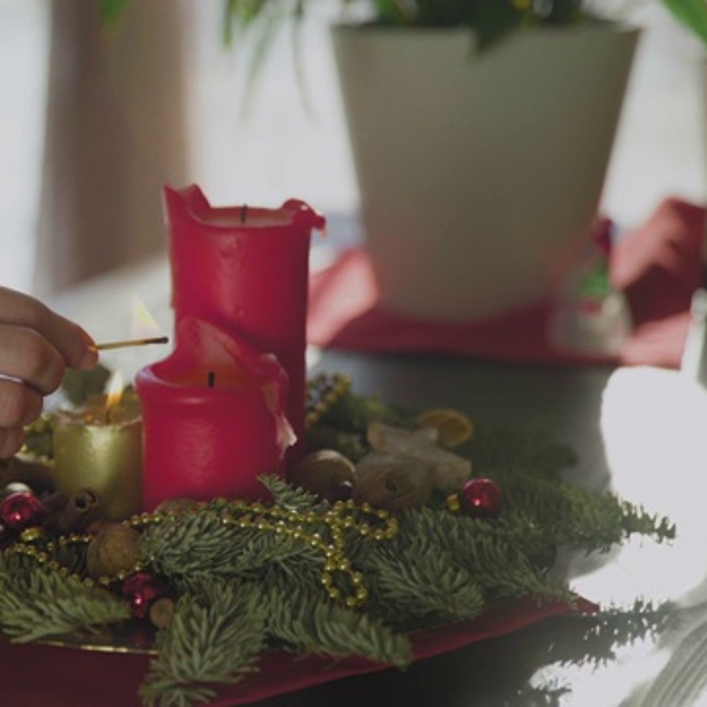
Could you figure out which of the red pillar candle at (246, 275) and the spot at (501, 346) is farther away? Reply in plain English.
From the camera's viewpoint, the farther of the red pillar candle at (246, 275) and the spot at (501, 346) is the spot at (501, 346).

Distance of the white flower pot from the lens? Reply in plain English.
Relative to the camera, the white flower pot sits at a depth of 159 cm.

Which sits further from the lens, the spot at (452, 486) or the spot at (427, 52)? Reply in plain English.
Comparing how far the spot at (427, 52) and the spot at (452, 486) are from the camera, the farther is the spot at (427, 52).

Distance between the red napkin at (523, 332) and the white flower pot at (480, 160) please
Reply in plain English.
The estimated distance from the white flower pot at (480, 160) to the red napkin at (523, 332) is 13 cm.

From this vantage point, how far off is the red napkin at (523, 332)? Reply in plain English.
The scene depth at the red napkin at (523, 332) is 161 cm.

